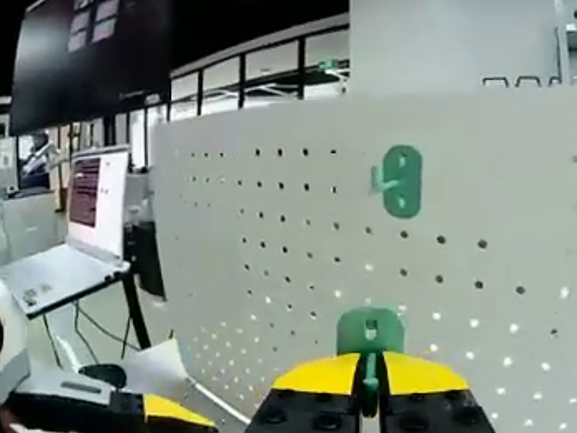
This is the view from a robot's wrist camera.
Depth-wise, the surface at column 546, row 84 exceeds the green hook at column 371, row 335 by 1.682 metres.
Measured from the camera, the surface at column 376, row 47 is 2.552 metres away.
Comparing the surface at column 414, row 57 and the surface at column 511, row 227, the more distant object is the surface at column 414, row 57.
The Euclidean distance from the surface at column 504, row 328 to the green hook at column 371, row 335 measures 0.115 metres.
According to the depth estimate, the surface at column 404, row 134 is 0.200 metres from the camera.
